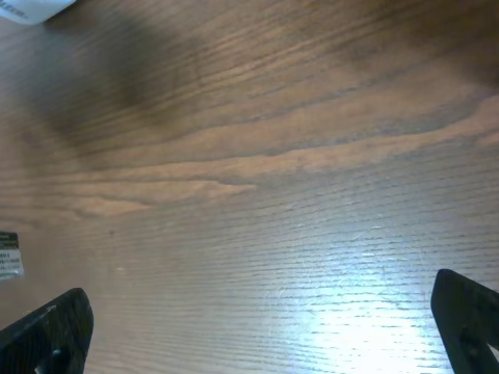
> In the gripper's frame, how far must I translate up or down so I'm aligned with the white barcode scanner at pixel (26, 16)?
86 millimeters up
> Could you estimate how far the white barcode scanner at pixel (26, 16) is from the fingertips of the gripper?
about 369 millimeters
